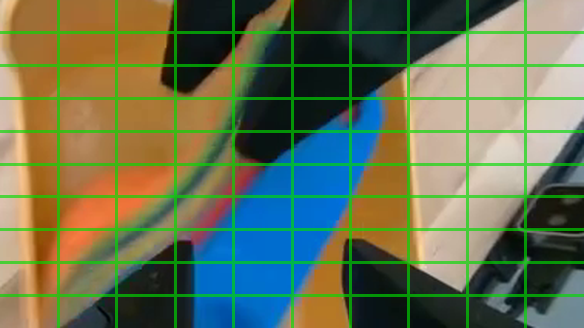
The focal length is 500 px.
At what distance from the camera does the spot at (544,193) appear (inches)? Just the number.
13.2
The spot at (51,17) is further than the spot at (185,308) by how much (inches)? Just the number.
2.8
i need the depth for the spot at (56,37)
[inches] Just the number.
6.9
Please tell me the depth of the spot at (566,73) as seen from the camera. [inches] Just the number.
15.1
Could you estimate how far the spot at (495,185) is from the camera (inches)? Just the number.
13.3
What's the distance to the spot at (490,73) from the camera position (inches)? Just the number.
13.6
